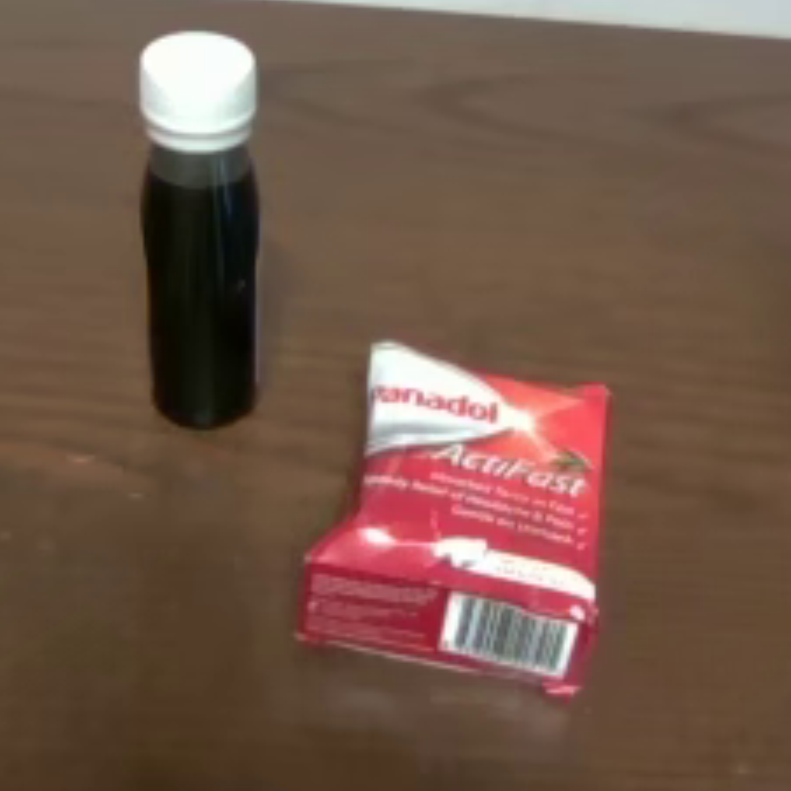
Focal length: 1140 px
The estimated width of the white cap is 2.8 centimeters.
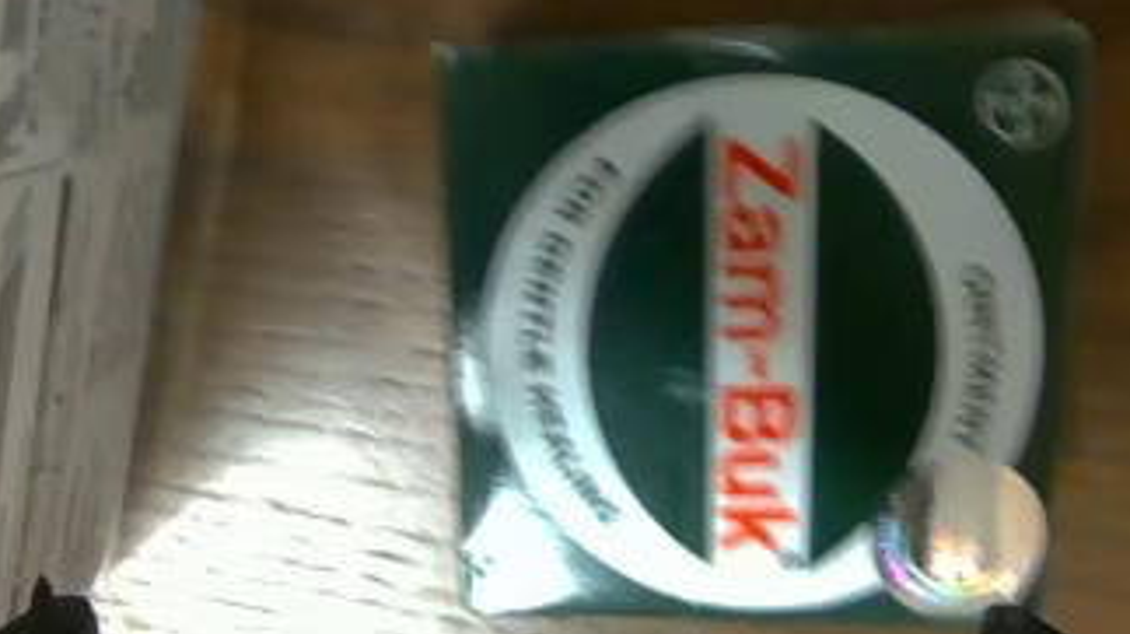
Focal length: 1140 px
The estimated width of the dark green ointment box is 6.1 centimeters.
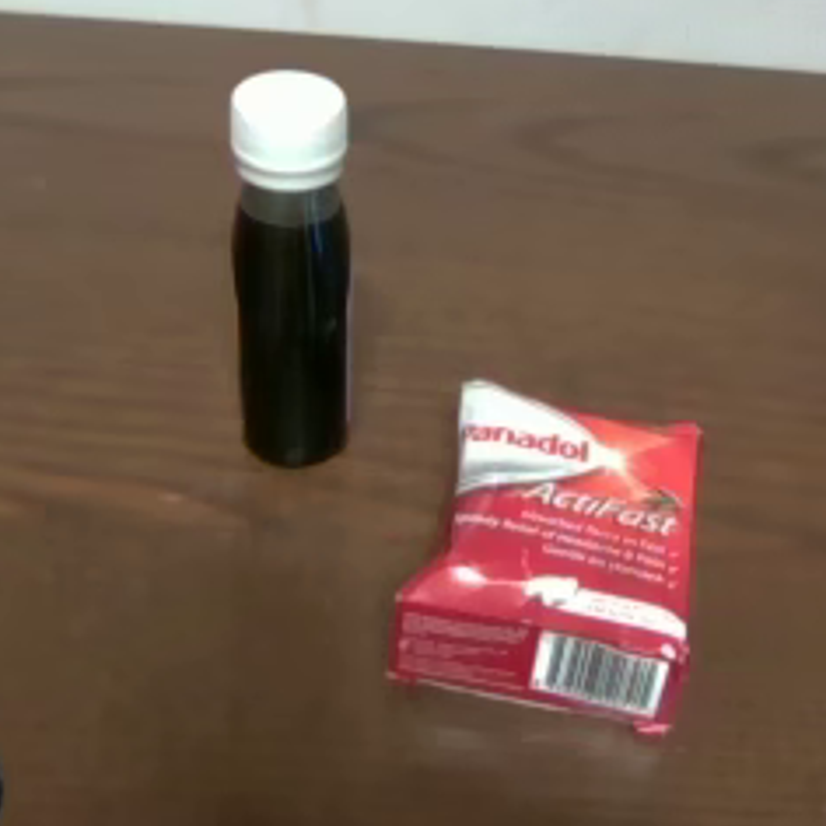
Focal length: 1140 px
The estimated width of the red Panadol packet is 5.9 centimeters.
